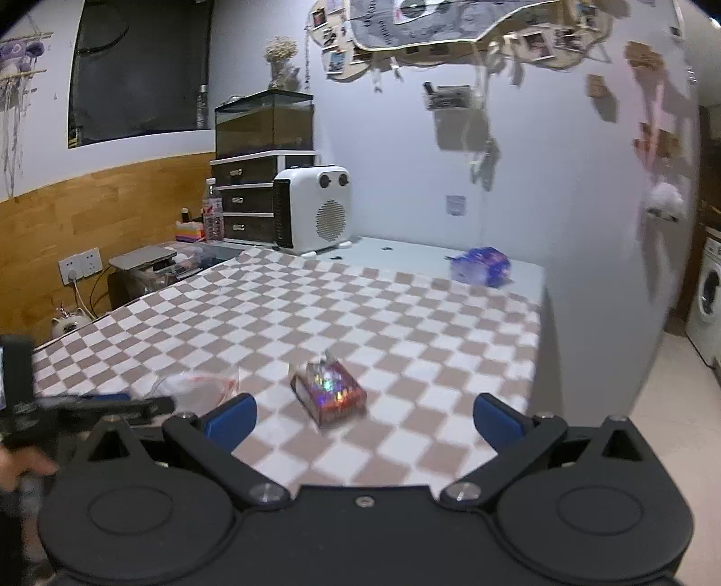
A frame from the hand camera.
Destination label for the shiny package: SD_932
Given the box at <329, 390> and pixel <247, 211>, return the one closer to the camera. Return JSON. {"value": "box at <329, 390>"}
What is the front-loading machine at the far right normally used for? Washing clothes
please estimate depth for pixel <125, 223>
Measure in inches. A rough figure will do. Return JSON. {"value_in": 38}
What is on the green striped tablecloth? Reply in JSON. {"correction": "The tablecloth is checkered in brown and white, not green striped", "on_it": "a shiny multicolored package, among other things"}
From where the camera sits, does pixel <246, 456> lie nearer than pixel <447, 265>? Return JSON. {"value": true}
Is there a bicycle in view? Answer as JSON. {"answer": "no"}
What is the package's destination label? The package's destination label is SD_932.
